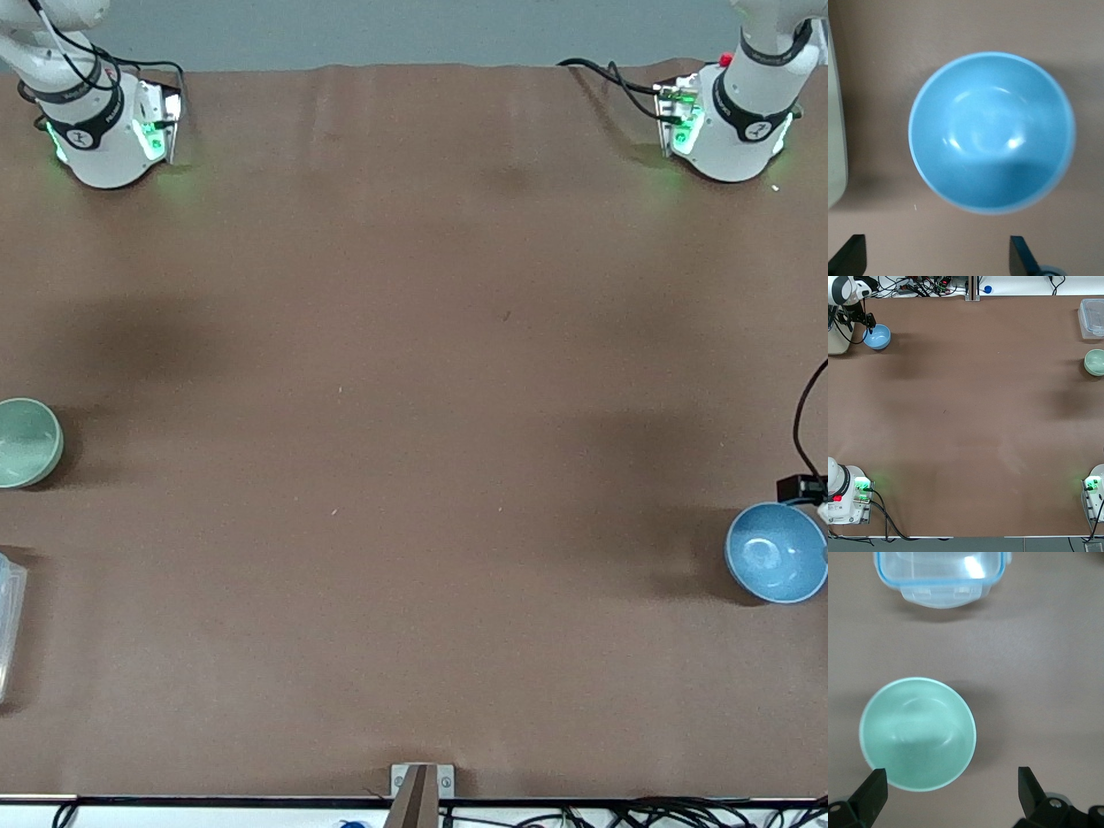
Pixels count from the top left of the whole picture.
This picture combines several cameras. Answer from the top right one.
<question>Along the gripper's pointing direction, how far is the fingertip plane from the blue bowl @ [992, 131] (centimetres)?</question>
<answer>8.8 centimetres</answer>
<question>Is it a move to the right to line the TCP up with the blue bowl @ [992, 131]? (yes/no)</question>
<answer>yes</answer>
